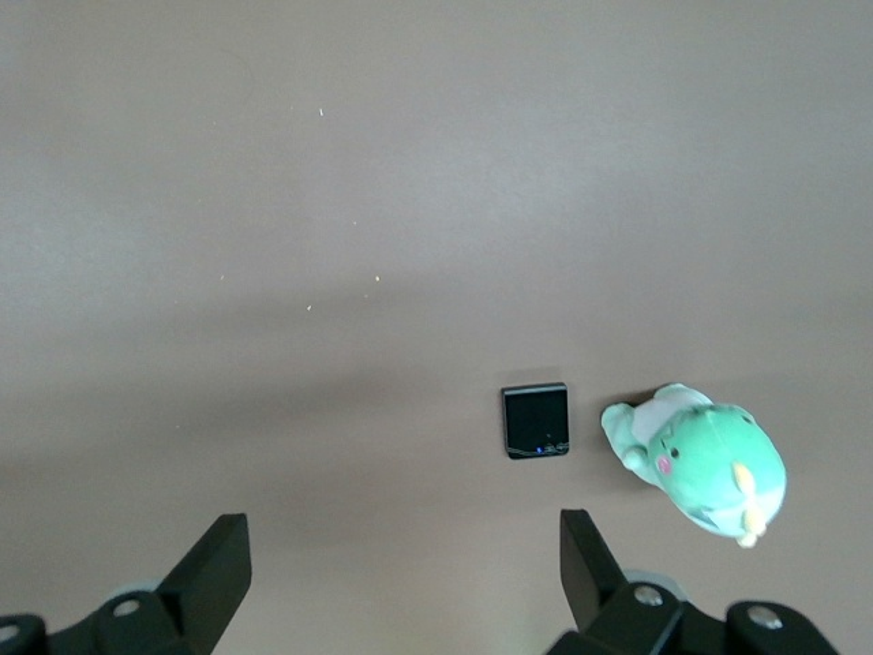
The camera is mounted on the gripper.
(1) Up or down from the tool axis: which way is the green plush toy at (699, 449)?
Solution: down
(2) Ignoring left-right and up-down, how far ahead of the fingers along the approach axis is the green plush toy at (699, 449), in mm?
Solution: 263
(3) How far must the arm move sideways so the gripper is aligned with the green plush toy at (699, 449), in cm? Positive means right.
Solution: +22.9
